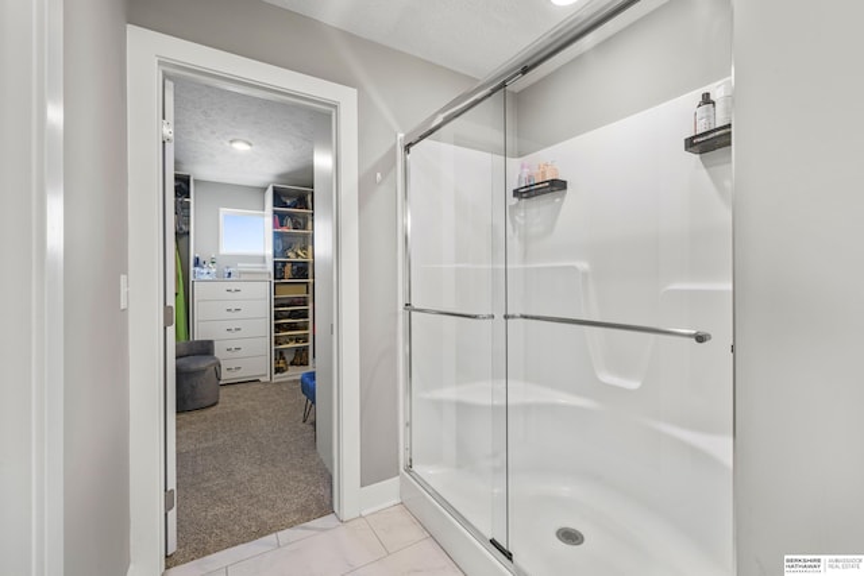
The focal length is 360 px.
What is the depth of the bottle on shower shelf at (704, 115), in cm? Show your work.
Edge pixels: (705, 91), (704, 132)
True size ~ 16.1 cm
Size in pixels = sqrt((705 - 704)**2 + (132 - 91)**2) = 41 px
Distance = focal length * true size / size in pixels = 360 * 16.1 / 41 = 141.4 cm
